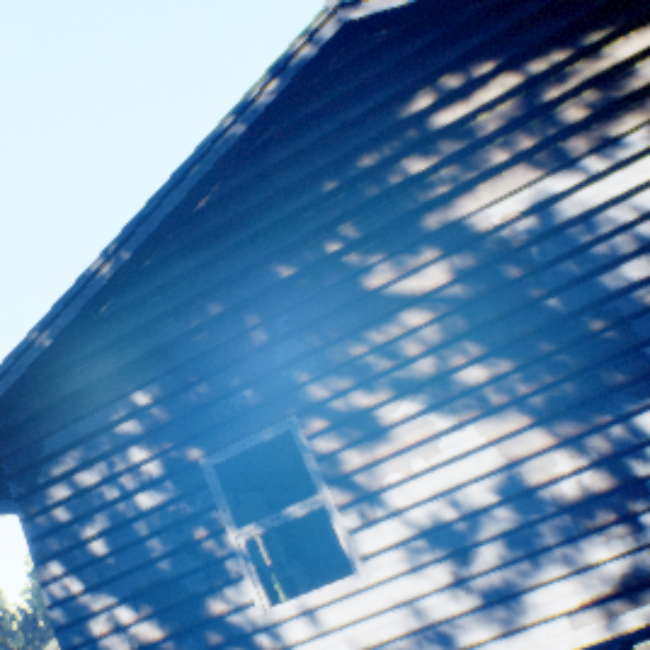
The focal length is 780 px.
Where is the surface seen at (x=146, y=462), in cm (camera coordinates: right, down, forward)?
(-178, 135, 741)

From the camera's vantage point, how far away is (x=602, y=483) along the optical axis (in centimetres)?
659

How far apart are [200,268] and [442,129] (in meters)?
2.58

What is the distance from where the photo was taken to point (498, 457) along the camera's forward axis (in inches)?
267

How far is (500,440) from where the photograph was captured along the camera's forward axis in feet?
22.4

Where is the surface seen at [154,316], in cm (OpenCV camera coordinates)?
(-177, -8, 774)

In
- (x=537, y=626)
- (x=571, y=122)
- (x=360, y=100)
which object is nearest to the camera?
(x=537, y=626)

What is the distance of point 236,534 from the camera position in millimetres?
7064

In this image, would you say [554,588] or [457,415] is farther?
[457,415]

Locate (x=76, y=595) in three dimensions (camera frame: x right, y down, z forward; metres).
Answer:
(-2.47, 2.69, 7.25)

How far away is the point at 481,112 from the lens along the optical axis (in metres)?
7.49

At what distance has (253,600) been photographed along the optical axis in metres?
6.91

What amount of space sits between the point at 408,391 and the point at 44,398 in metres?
3.73

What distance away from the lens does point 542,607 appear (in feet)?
21.2

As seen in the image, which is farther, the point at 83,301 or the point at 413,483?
the point at 83,301

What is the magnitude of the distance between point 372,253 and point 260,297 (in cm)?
111

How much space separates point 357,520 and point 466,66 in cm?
423

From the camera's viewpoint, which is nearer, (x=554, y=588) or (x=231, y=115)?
(x=554, y=588)

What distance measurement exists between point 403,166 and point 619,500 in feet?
11.1

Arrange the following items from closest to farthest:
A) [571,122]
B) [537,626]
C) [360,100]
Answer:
[537,626]
[571,122]
[360,100]

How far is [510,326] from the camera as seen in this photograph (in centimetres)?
701

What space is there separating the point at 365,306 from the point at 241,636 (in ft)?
10.5

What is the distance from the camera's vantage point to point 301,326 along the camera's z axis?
24.2ft
